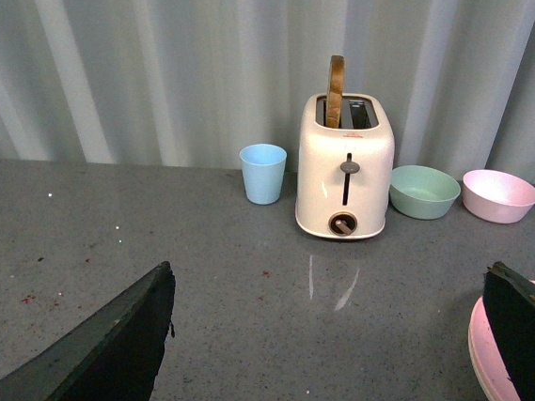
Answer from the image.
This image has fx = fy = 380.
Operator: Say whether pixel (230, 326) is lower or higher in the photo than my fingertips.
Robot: In the photo, pixel (230, 326) appears lower than the fingertips.
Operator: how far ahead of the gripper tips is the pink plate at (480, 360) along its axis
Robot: About 16.1 cm, forward only.
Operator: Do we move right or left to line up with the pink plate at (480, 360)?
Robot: The answer is right.
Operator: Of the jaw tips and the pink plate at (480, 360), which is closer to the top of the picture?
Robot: The jaw tips are nearer the top of the picture than the pink plate at (480, 360).
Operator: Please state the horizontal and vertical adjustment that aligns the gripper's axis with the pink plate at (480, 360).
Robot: Move the gripper 17.7 cm to the right and 25.6 cm down.
